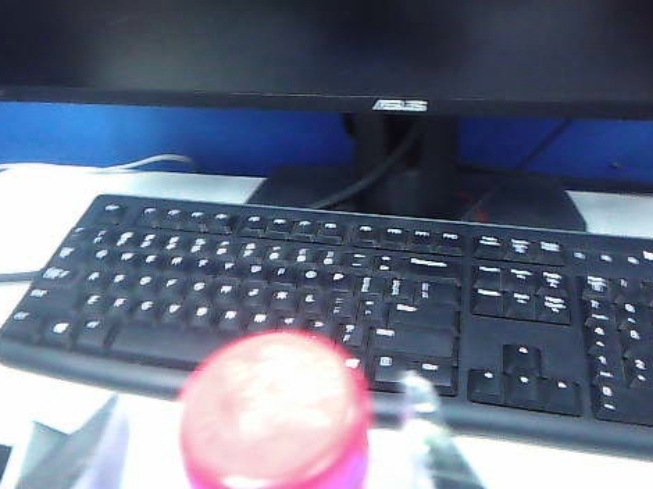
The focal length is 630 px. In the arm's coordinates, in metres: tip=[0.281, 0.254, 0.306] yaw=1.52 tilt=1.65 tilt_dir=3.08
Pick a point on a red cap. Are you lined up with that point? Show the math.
Red cap: at (278, 413)
Spot straight below the gripper: (271, 426)
Gap right in the picture: about 0.001 m
Gap up in the picture: about 0.002 m
Picture right, in the arm's axes = (cos(yaw), sin(yaw)) = (cos(1.52), sin(1.52)) = (0.051, 0.999)
Picture up, in the arm's axes = (-sin(yaw), cos(yaw)) = (-0.999, 0.051)
Move = gap right * picture right + gap up * picture up = 0.001 * (0.051, 0.999) + 0.002 * (-0.999, 0.051) = (-0.002, 0.001) m
Goal = tip + move = (0.281, 0.254) + (-0.002, 0.001) = (0.279, 0.255) m
Length of the move = sqrt((-0.002)^2 + 0.001^2) = 0.002 m
Lined up (within 0.02 m)? 0.002 < 0.02, so yes
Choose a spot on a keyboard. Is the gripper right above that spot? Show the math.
Keyboard: at (564, 339)
Spot straight below the gripper: (271, 426)
Gap right in the picture: about 0.123 m
Gap up in the picture: about 0.211 m
Picture right, in the arm's axes = (cos(yaw), sin(yaw)) = (cos(1.52), sin(1.52)) = (0.051, 0.999)
Picture up, in the arm's axes = (-sin(yaw), cos(yaw)) = (-0.999, 0.051)
Move = gap right * picture right + gap up * picture up = 0.123 * (0.051, 0.999) + 0.211 * (-0.999, 0.051) = (-0.205, 0.134) m
Goal = tip + move = (0.281, 0.254) + (-0.205, 0.134) = (0.076, 0.388) m
Length of the move = sqrt((-0.205)^2 + 0.134^2) = 0.245 m
Lined up (within 0.02 m)? 0.245 >= 0.02, so no
